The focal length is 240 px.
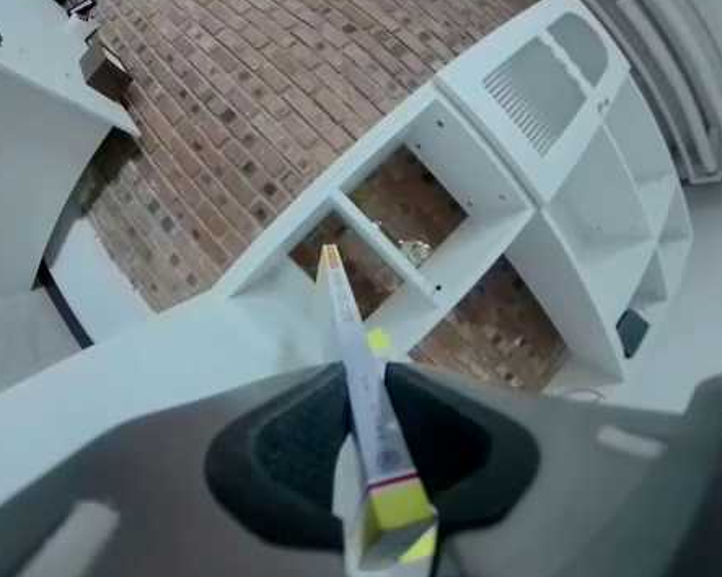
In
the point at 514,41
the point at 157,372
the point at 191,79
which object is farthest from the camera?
the point at 191,79

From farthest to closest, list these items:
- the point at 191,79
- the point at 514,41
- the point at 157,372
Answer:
the point at 191,79 → the point at 514,41 → the point at 157,372

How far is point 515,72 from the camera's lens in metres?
0.31

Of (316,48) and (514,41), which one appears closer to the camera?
(514,41)

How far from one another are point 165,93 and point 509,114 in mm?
972

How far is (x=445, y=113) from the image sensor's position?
13.31 inches

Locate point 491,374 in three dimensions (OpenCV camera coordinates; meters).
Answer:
(0.455, 0.315, 0.815)

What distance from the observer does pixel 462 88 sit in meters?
0.30

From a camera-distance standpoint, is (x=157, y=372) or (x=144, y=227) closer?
(x=157, y=372)

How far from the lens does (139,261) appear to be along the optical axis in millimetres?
625

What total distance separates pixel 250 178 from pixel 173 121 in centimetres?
34.0

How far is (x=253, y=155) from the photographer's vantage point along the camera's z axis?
59.0 cm

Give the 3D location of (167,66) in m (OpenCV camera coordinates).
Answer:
(-0.659, -0.702, 0.477)

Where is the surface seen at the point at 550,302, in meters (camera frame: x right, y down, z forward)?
(0.557, 0.060, 0.633)

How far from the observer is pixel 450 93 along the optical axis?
311 millimetres

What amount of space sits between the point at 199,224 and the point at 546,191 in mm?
847

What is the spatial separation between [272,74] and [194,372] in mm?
780

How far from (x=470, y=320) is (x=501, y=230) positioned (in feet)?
1.34

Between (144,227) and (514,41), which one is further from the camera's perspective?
(144,227)

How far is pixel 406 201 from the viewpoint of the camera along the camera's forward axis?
0.65 m

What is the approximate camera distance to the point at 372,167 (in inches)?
19.94

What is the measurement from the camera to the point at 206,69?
501 mm

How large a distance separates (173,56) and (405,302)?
1.07 m
